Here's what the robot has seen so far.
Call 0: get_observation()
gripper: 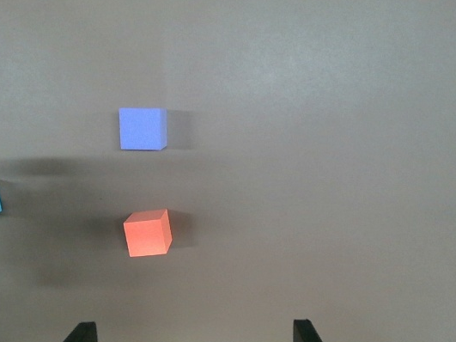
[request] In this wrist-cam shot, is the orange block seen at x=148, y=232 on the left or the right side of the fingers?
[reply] left
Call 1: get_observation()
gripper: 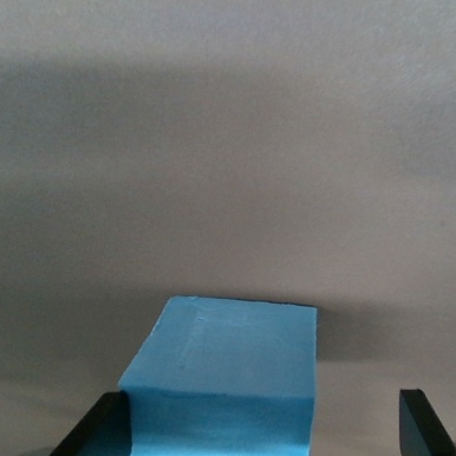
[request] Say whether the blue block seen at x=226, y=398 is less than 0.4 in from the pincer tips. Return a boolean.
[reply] False
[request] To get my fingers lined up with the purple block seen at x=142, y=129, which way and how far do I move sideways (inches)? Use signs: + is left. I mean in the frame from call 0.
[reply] 3.9
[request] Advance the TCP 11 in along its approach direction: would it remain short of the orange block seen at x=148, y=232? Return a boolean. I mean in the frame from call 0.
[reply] True
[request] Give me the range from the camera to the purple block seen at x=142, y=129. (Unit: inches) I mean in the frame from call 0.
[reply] 19.8
